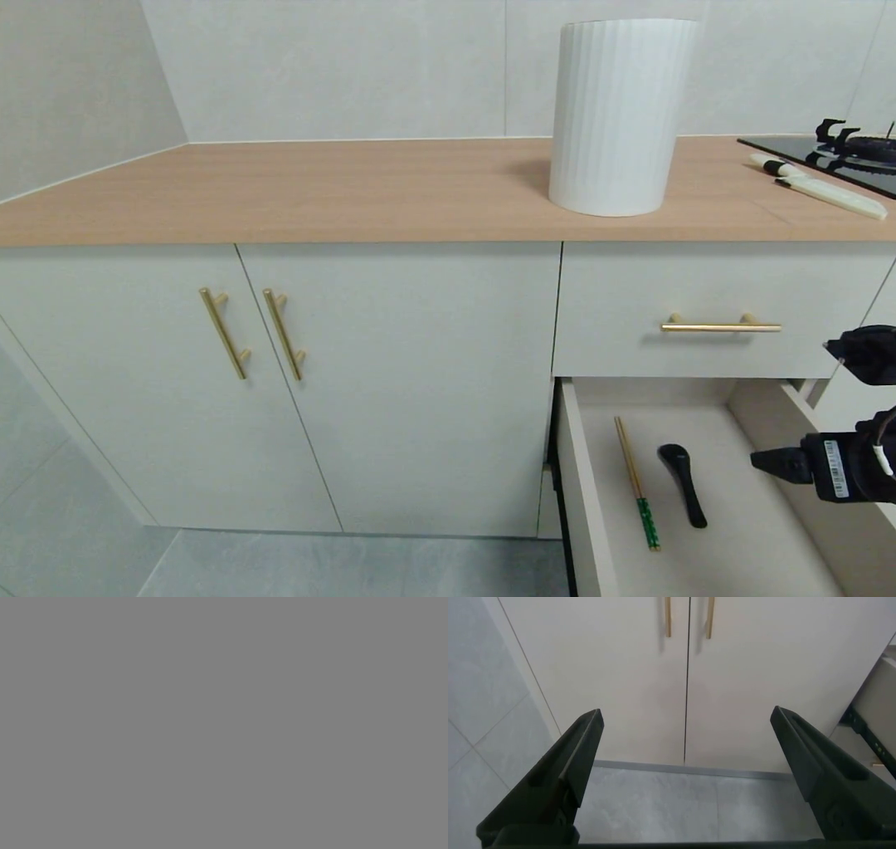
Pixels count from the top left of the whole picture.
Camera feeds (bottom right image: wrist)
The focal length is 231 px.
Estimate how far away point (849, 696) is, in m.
0.55
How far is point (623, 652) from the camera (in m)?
0.53
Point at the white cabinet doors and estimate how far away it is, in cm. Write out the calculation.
Position in the image: (728, 681)
Edges: (688, 685), (860, 685)
Apparent size = 860 - 688 = 172 px
Physical size ≈ 40.1 cm
Depth = focal length * physical size / apparent size = 231 * 40.1 / 172 = 53.9 cm
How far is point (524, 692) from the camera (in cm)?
62.5
